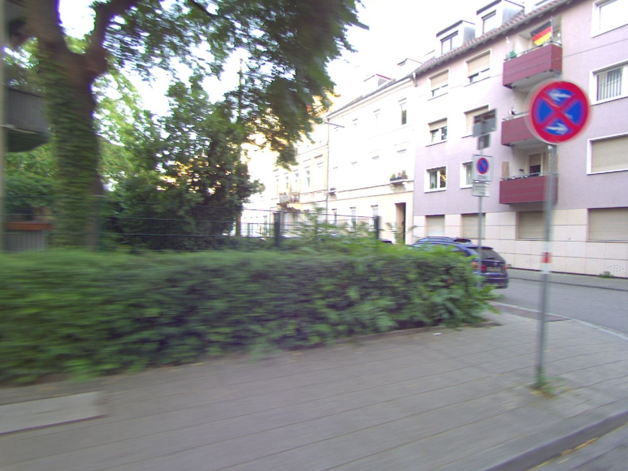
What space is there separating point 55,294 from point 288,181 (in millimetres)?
38418

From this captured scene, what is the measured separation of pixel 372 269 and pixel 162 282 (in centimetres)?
279

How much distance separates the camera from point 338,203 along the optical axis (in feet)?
108

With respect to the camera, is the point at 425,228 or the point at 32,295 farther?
the point at 425,228

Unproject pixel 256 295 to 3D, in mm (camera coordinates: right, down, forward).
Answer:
(-657, 660, 4490)

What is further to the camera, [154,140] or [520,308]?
[154,140]

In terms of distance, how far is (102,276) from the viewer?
3.81 m

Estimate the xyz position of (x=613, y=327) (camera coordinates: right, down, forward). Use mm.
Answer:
(5503, 1622, 7054)

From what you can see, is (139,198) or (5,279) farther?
(139,198)

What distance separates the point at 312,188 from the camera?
37.0 meters

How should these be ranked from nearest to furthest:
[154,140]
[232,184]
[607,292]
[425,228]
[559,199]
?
[607,292] → [154,140] → [232,184] → [559,199] → [425,228]

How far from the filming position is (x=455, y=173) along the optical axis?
22185 millimetres

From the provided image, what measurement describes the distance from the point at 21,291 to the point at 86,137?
3386mm

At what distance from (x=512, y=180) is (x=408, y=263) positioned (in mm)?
14995

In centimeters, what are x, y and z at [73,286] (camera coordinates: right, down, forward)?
(-220, 45, 361)

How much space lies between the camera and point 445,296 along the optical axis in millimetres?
6391

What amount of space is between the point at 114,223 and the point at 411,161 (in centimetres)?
1773

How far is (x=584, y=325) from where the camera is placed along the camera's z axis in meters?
6.91

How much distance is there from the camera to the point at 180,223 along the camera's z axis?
15.7 meters

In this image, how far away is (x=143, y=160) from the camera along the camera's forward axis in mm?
16191

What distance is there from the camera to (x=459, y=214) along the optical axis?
22119 mm

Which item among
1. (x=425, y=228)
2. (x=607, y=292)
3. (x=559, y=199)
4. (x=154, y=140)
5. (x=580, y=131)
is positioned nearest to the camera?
(x=580, y=131)

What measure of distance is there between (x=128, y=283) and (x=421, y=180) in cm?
2268
